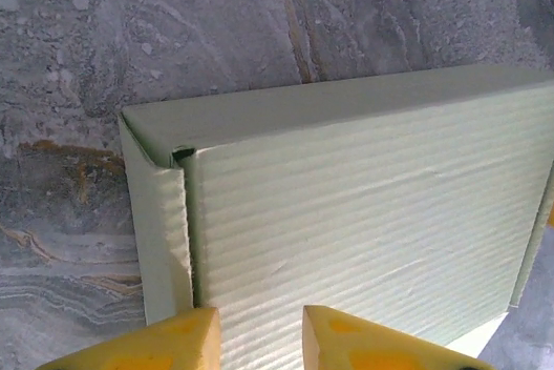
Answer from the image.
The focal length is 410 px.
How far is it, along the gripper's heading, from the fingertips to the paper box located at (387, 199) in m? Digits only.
0.029
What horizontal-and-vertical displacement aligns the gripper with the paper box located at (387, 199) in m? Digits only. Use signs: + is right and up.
0.035, 0.018
